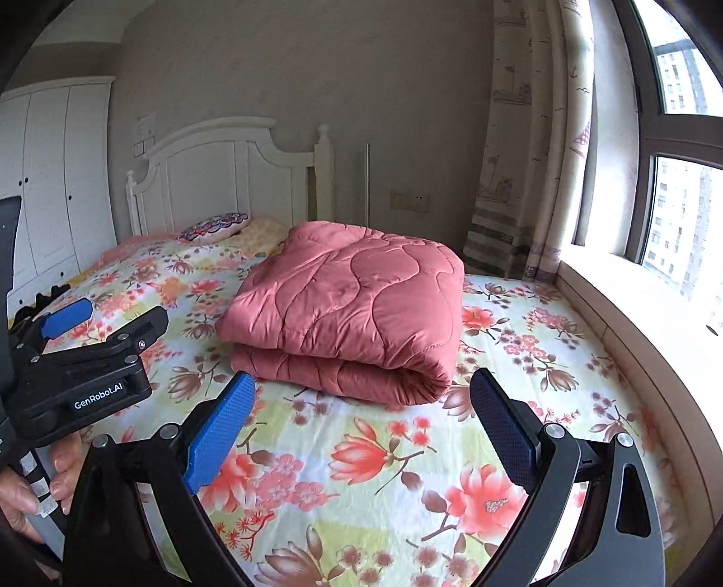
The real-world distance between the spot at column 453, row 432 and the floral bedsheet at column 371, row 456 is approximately 77 mm.
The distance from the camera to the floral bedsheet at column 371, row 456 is 198 mm.
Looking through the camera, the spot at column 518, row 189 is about 807 mm away.
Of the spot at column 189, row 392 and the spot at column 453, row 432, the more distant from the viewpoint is the spot at column 189, row 392.
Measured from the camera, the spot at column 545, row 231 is 470 mm away.
